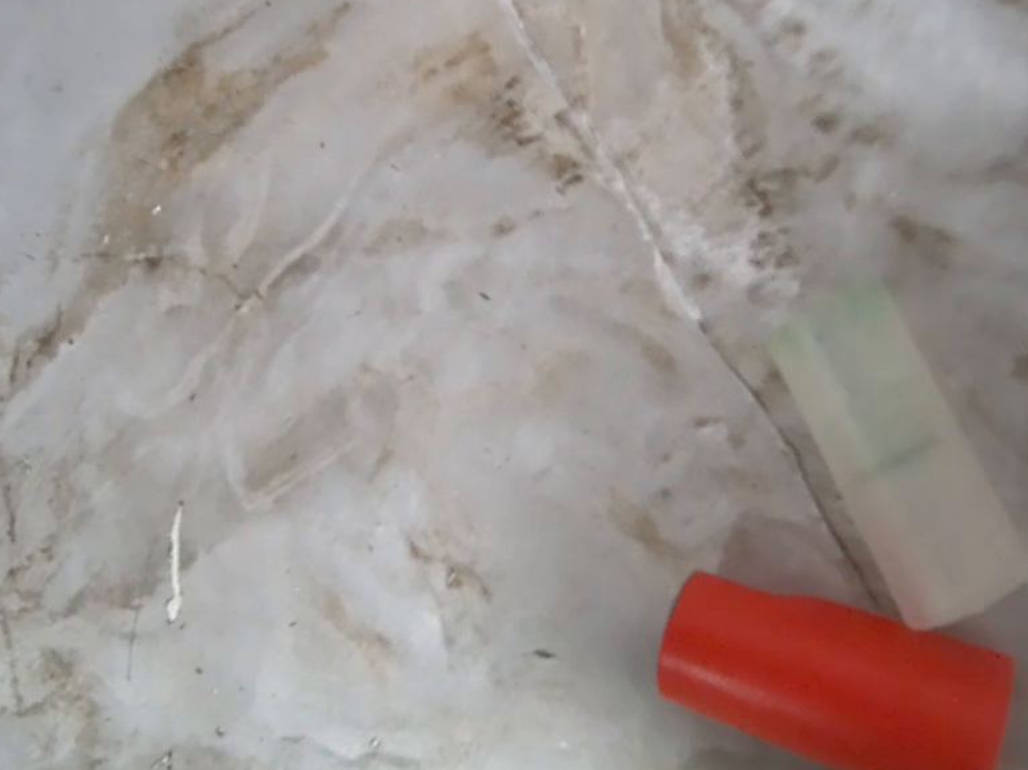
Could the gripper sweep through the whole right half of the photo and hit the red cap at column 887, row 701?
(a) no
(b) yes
b

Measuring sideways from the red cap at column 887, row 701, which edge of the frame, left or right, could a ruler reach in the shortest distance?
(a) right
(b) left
a

